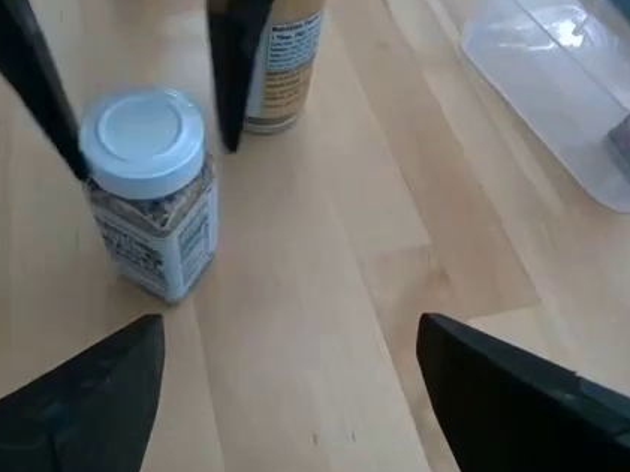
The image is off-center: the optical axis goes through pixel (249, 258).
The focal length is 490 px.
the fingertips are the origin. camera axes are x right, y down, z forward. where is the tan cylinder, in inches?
(0.5, -5.2, 5.3)
